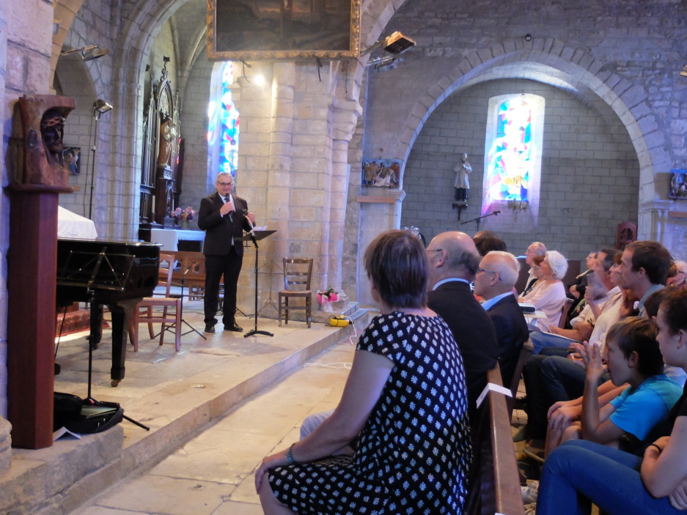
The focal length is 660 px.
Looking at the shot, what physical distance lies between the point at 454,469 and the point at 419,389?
23 centimetres

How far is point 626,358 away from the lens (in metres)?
2.30

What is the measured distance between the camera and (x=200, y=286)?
308 inches

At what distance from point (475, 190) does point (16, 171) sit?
1394cm

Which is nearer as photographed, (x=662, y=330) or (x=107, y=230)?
(x=662, y=330)

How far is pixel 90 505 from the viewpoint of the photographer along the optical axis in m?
2.59

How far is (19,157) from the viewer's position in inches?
90.0

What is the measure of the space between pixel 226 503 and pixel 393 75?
11136mm

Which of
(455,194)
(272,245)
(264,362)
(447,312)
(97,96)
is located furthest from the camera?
(455,194)

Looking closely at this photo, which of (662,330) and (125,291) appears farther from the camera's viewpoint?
(125,291)

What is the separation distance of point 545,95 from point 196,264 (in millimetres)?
11042

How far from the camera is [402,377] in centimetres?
160

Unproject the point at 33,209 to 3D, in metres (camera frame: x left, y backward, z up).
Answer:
(1.10, -2.33, 0.17)

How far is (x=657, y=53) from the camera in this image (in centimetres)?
1266

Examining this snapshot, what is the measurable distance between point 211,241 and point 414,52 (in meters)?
8.19

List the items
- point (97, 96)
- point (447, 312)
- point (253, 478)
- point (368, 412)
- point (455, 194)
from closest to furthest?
1. point (368, 412)
2. point (447, 312)
3. point (253, 478)
4. point (97, 96)
5. point (455, 194)

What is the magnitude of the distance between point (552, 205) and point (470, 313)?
13.8 metres

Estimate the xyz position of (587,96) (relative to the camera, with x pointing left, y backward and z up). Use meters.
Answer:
(-5.57, -15.17, 3.68)

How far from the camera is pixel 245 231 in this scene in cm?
612

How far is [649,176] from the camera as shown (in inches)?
499

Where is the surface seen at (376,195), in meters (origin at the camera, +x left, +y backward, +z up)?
(-0.62, -12.51, 1.16)

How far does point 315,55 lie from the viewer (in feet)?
23.5

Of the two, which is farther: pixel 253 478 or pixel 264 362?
pixel 264 362
